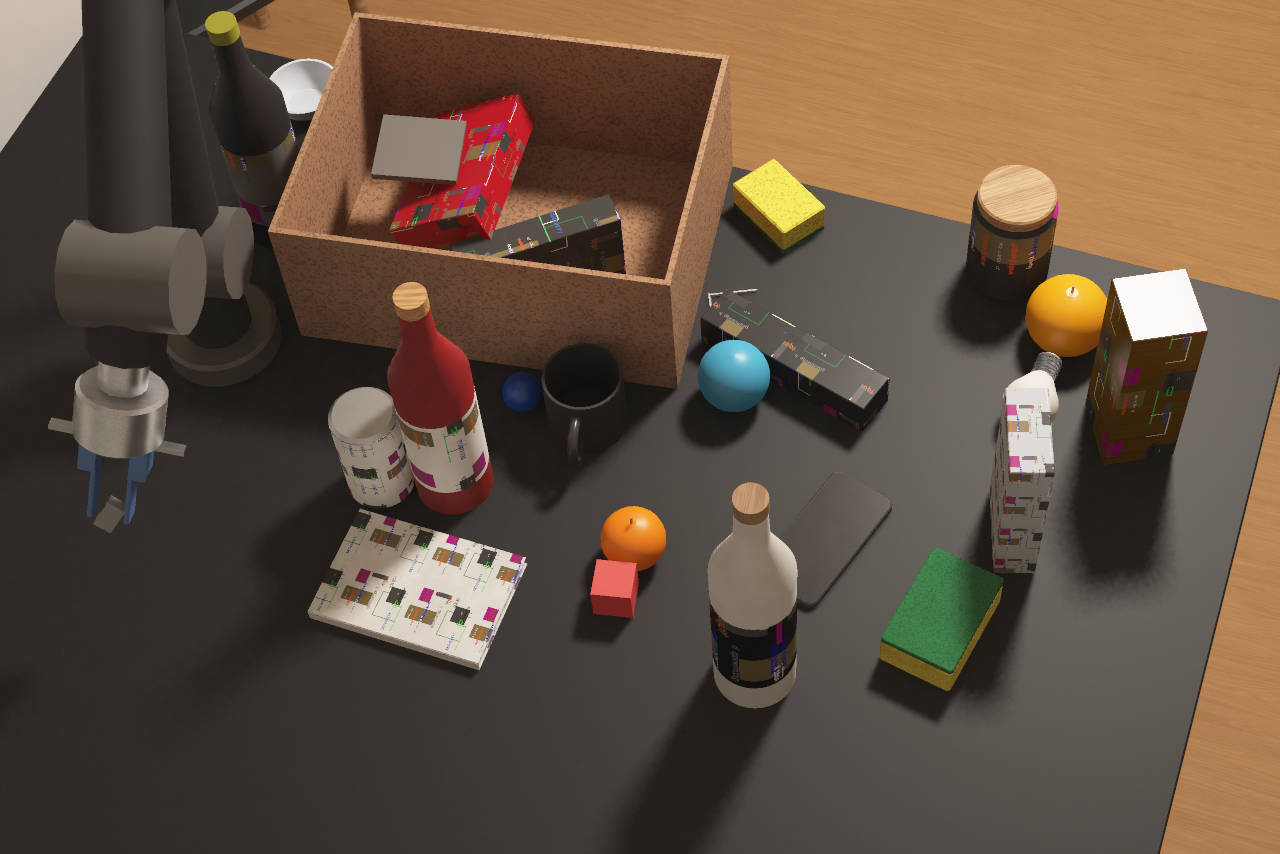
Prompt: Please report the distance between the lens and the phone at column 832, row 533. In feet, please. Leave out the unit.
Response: 6.5

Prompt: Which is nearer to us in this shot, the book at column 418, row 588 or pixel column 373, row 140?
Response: book at column 418, row 588

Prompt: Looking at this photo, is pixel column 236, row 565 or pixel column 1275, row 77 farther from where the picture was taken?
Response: pixel column 1275, row 77

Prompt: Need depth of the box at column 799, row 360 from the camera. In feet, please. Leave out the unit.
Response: 6.8

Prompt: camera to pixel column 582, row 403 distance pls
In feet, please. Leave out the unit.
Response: 6.9

